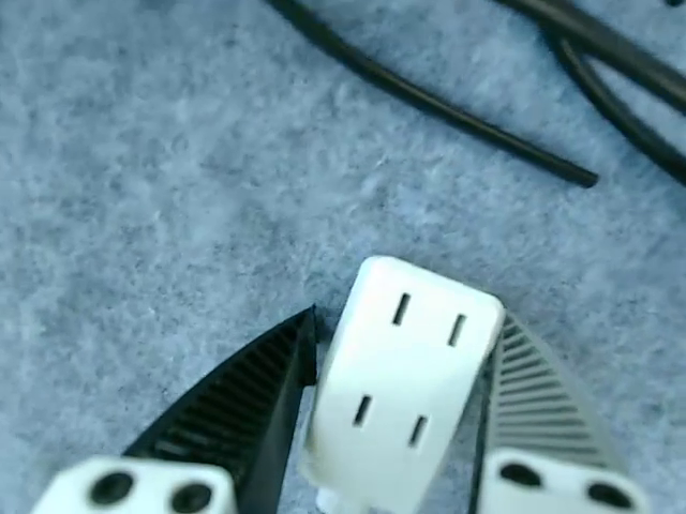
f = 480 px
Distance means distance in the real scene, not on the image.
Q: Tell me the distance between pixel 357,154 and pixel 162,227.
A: about 4.9 centimeters
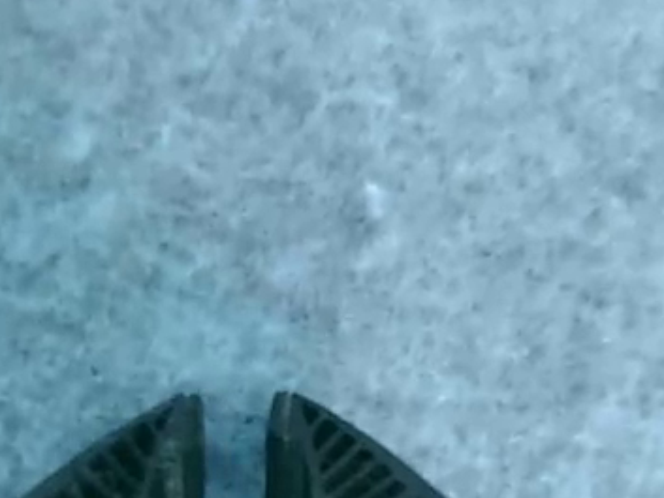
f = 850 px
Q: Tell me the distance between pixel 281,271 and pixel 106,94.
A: about 4.2 centimeters
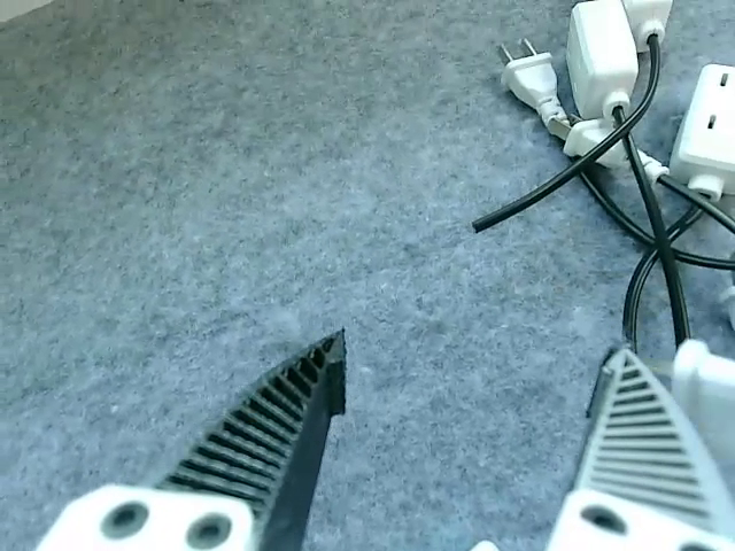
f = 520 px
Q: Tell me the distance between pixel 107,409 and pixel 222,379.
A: about 5.1 centimeters
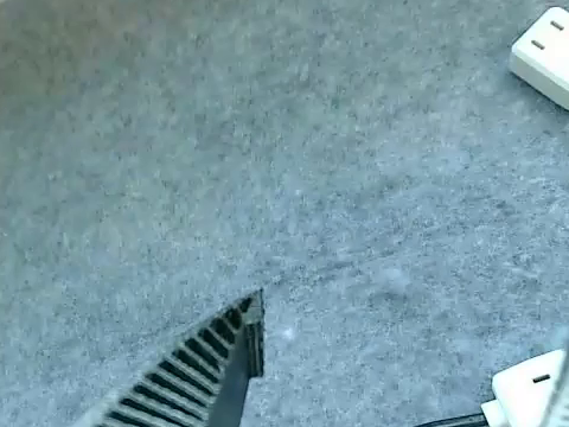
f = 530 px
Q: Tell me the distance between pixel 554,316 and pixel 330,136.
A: about 14.2 centimeters
